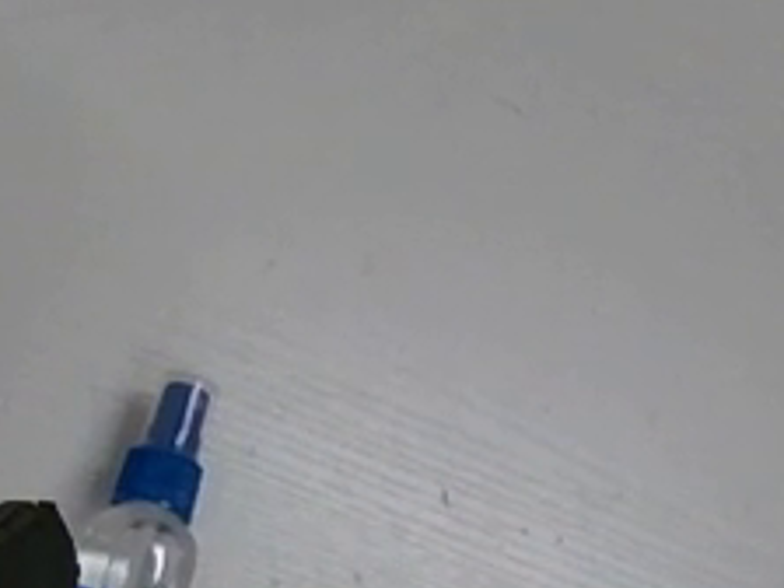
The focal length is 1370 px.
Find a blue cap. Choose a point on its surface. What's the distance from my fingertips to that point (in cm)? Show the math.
Where the fingertips would meet: at (478, 530), depth ≈ 14.9 cm
Blue cap: at (159, 474), depth ≈ 37.8 cm
Ahead = object depth - fingertip depth = 37.8 - 14.9 = 22.9 cm
Right of the fingertips ≈ -9.7 cm
Down from the fingertips ≈ 1.0 cm
Total distance = √(ahead² + right² + down²) = √(22.9² + (-9.7)² + 1.0²) = 24.9 cm
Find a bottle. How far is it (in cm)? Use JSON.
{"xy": [138, 551], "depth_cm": 37.7}
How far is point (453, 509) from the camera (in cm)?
44.2
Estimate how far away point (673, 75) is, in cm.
53.7
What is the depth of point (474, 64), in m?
0.492
